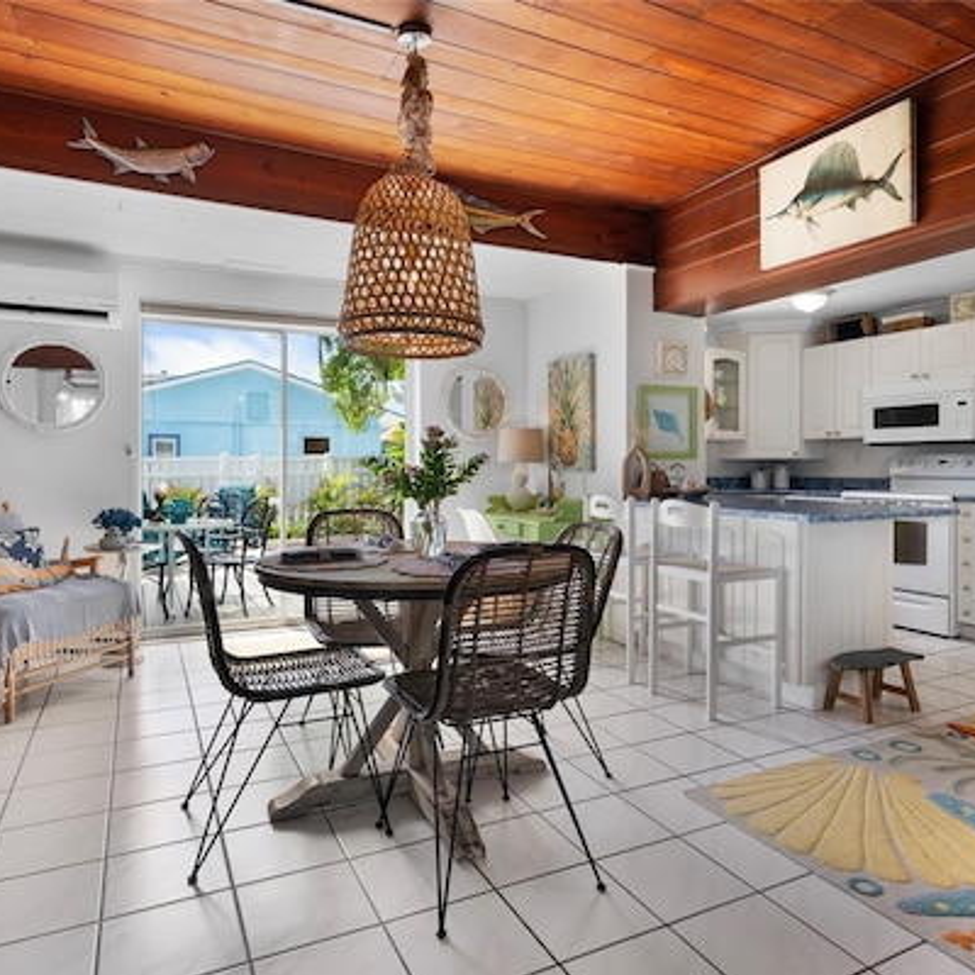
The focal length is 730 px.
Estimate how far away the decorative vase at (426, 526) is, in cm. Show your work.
Edges: (428, 502), (431, 557)
Real size ≈ 20.1 cm
Apparent size = √((431 − 428)² + (557 − 502)²) = 55 px
Distance from the camera = focal length × real size ÷ apparent size = 730 × 20.1 ÷ 55 = 266.8 cm
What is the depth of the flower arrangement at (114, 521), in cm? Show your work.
Edges: (96, 515), (142, 526)
Real size ≈ 27.3 cm
Apparent size = √((142 − 96)² + (526 − 515)²) = 47 px
Distance from the camera = focal length × real size ÷ apparent size = 730 × 27.3 ÷ 47 = 424.0 cm
